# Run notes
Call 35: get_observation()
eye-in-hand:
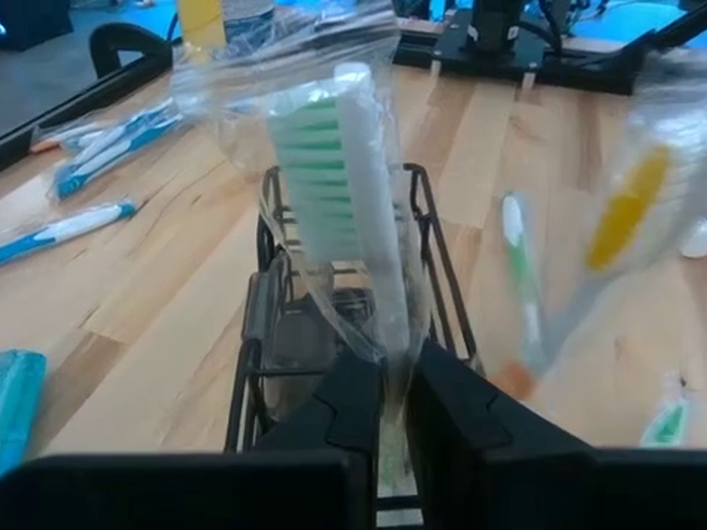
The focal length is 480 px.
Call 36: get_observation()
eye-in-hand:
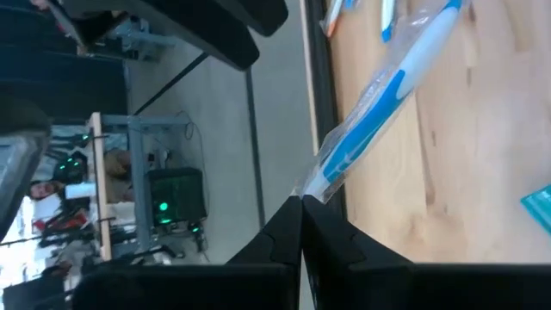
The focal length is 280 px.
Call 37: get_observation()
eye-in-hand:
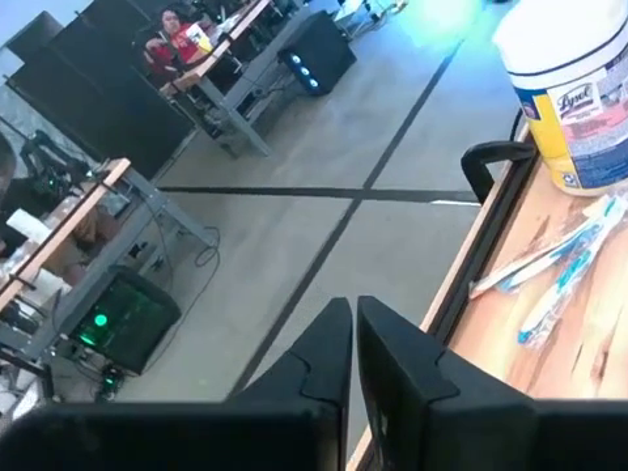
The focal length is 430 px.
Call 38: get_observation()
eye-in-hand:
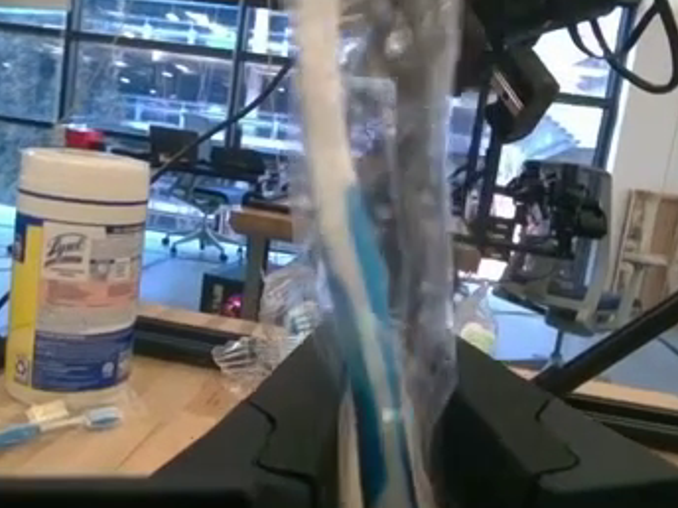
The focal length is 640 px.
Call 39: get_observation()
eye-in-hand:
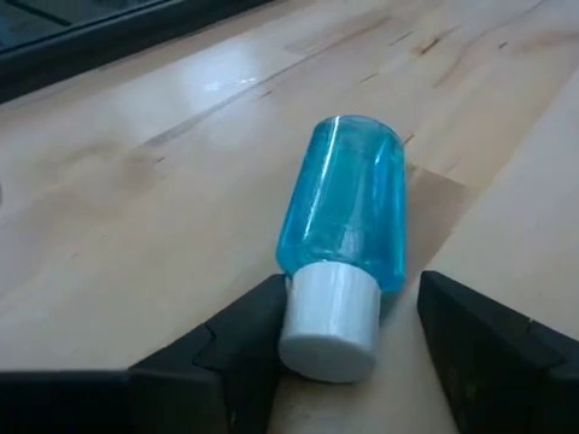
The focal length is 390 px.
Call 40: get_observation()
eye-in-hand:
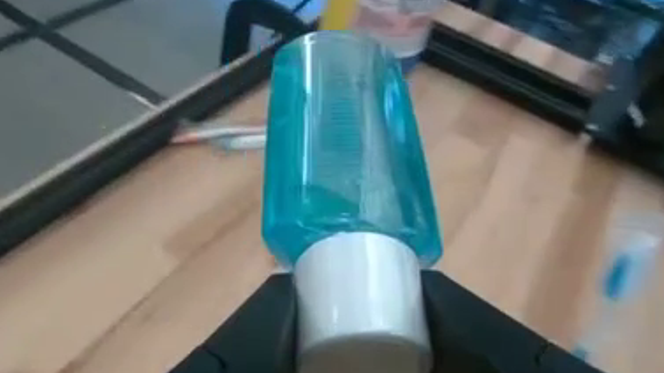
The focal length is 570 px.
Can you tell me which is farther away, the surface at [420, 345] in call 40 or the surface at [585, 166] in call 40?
The surface at [585, 166] in call 40.
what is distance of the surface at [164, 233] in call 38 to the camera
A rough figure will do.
Around 490 centimetres.
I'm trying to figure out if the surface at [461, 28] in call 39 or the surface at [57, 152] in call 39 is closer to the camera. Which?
The surface at [57, 152] in call 39.
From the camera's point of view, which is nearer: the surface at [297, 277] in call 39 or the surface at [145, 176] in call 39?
The surface at [297, 277] in call 39.
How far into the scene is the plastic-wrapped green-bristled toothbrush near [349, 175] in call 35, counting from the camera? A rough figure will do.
Around 7 centimetres.
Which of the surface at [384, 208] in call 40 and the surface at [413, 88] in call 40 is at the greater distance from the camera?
The surface at [413, 88] in call 40.
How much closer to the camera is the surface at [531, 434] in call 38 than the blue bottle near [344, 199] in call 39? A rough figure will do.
3 centimetres.
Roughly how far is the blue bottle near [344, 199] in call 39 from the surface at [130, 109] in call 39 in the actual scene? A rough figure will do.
Around 11 centimetres.
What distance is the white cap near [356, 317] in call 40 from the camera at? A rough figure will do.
Around 9 centimetres.
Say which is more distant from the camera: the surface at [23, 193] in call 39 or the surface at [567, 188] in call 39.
The surface at [23, 193] in call 39.
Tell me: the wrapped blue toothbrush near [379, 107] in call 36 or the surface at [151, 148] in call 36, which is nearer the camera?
The wrapped blue toothbrush near [379, 107] in call 36.
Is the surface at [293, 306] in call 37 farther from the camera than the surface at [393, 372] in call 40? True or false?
True.
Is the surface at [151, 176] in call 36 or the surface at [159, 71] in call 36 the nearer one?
The surface at [151, 176] in call 36.
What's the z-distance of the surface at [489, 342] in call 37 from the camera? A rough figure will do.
Around 45 centimetres.
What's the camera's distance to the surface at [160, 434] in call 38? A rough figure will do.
Around 52 centimetres.
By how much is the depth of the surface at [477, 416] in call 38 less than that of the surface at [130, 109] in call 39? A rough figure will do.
9 centimetres.
